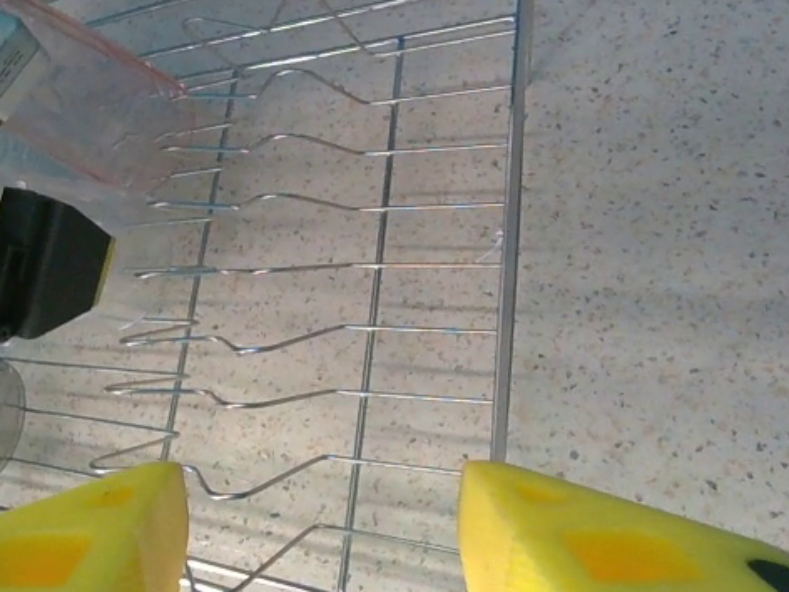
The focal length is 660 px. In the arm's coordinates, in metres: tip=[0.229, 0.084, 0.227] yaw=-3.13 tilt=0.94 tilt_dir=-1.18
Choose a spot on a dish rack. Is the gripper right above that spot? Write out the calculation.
Dish rack: at (318, 357)
Spot straight below the gripper: (556, 507)
Error right in the picture ~ -0.110 m
Error up in the picture ~ 0.076 m
Picture right, in the arm's axes = (cos(yaw), sin(yaw)) = (cos(-3.13), sin(-3.13)) = (-1.000, -0.012)
Picture up, in the arm's axes = (-sin(yaw), cos(yaw)) = (0.012, -1.000)
Move = error right * picture right + error up * picture up = -0.110 * (-1.000, -0.012) + 0.076 * (0.012, -1.000) = (0.111, -0.075) m
New position = tip + move = (0.229, 0.084) + (0.111, -0.075) = (0.340, 0.009) m
Length of the move = sqrt(0.111**2 + (-0.075)**2) = 0.134 m
Lined up (within 0.02 m)? 0.134 >= 0.02, so no
